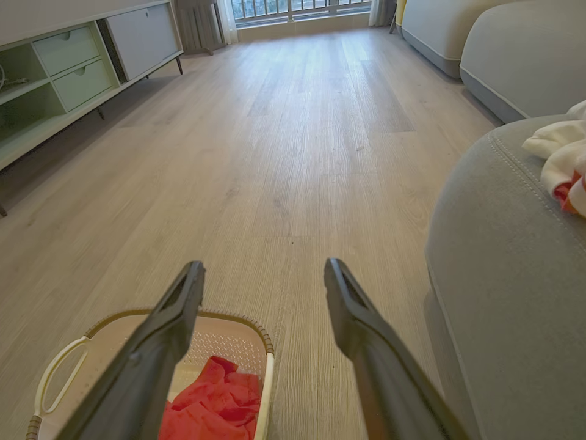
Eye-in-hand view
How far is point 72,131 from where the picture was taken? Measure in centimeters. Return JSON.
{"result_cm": 169.3}

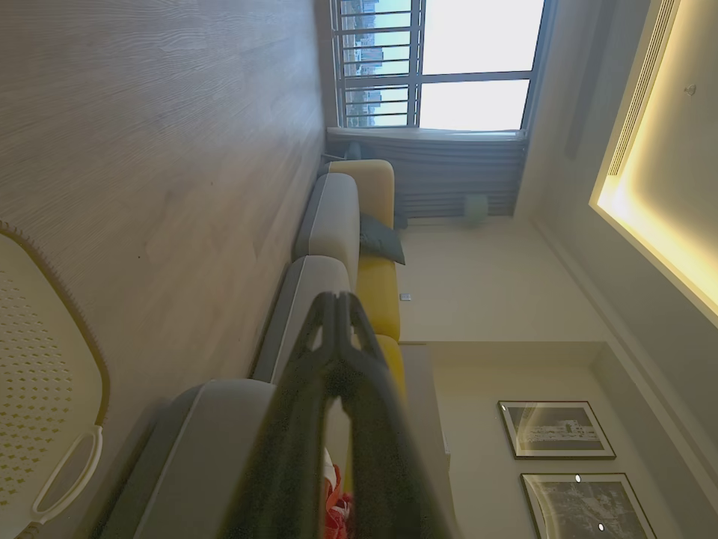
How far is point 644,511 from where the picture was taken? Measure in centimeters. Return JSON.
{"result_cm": 223.4}

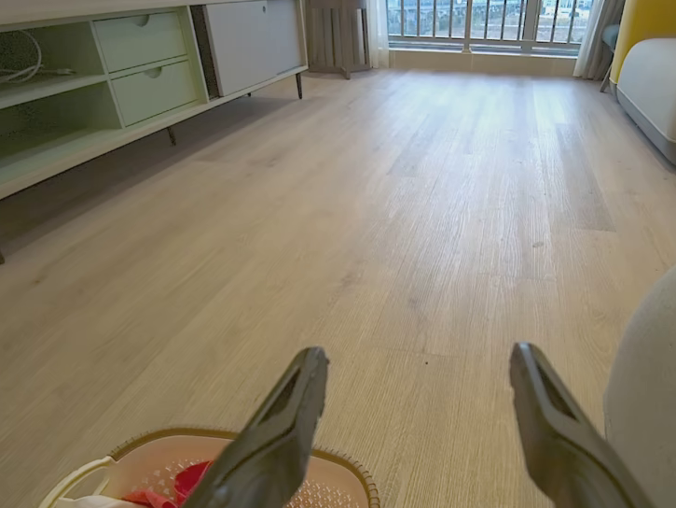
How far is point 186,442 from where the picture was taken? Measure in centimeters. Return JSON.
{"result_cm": 51.8}

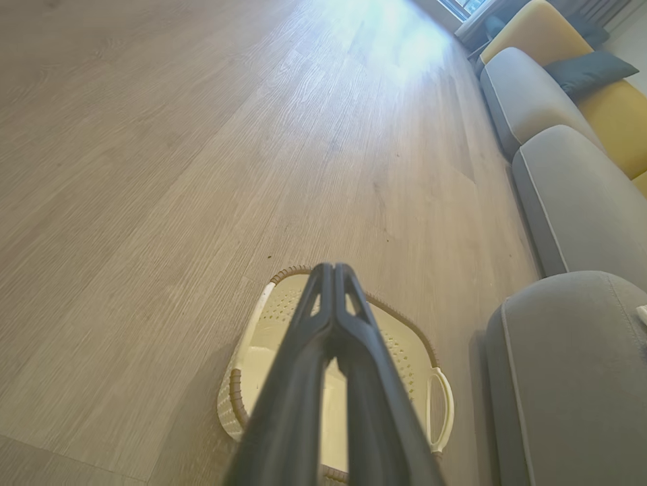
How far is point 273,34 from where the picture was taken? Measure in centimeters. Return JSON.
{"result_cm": 115.6}

